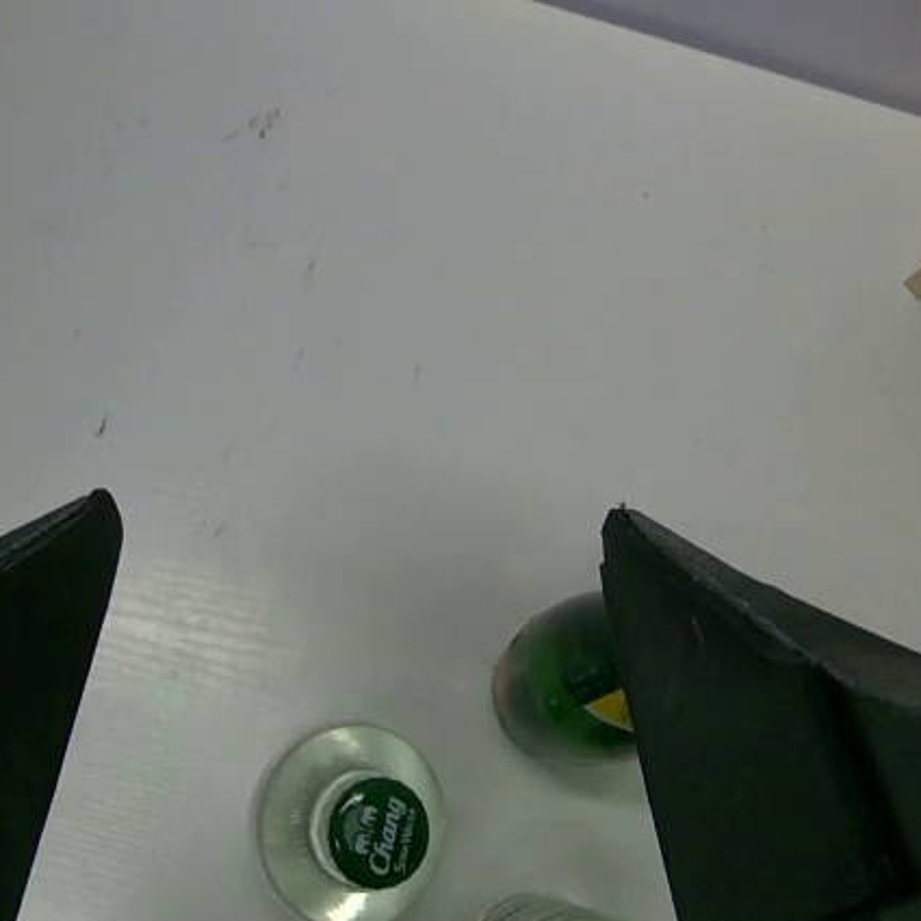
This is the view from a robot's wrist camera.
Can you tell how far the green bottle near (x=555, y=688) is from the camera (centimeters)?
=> About 32.4 cm.
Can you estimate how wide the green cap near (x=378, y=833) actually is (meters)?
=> About 0.026 m across.
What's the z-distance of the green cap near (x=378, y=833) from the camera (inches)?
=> The depth is 8.6 in.
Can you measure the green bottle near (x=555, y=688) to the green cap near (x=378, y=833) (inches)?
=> Looks like 4.9 in.
